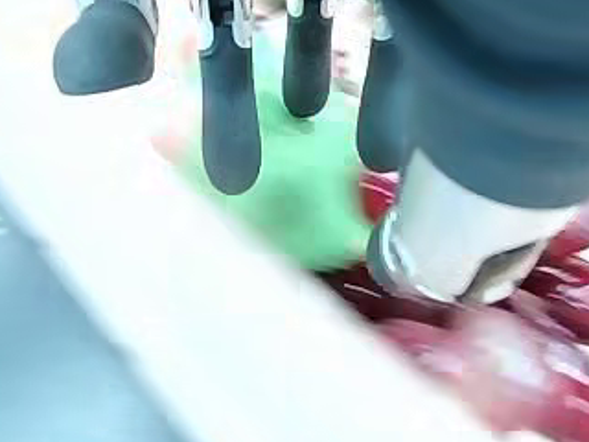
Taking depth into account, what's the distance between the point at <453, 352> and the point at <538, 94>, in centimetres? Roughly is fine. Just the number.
9

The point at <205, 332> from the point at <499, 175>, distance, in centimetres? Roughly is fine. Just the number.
7

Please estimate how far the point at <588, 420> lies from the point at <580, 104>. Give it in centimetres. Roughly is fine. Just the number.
11

